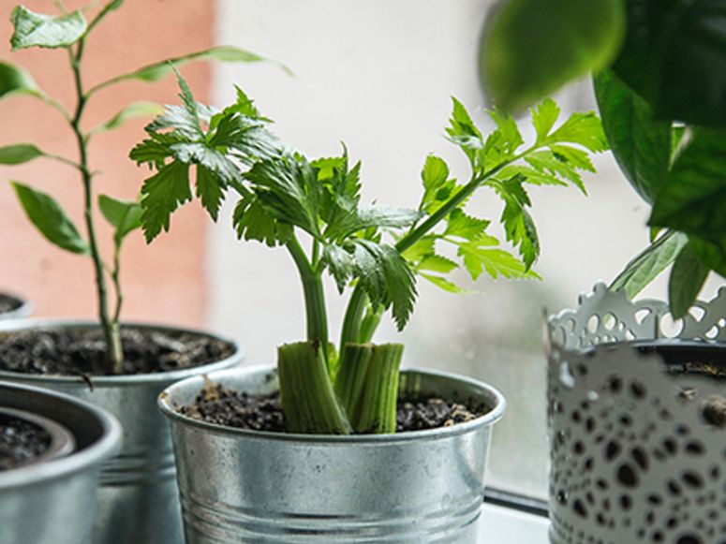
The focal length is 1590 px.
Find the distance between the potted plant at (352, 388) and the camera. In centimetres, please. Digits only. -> 62.4
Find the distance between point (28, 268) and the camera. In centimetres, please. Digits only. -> 93.4
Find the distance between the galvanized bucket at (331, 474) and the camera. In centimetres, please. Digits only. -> 59.0
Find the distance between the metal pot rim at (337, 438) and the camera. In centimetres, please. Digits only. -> 58.5
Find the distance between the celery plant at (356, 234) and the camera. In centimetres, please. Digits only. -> 62.7
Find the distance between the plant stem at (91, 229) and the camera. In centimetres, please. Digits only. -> 74.0
